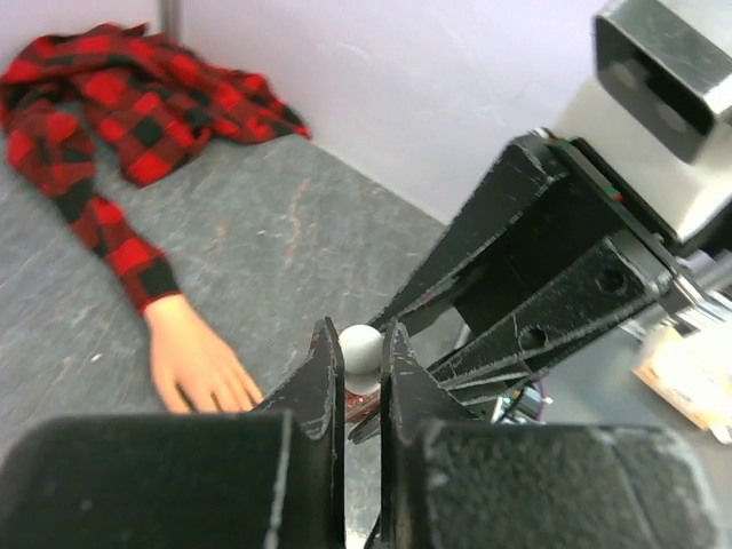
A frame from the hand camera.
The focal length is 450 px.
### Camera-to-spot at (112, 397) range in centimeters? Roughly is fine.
46

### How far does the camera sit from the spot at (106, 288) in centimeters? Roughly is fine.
53

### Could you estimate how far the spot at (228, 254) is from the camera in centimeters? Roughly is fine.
61

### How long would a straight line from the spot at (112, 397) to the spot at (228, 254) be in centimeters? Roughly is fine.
23

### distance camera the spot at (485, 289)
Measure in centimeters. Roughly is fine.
20

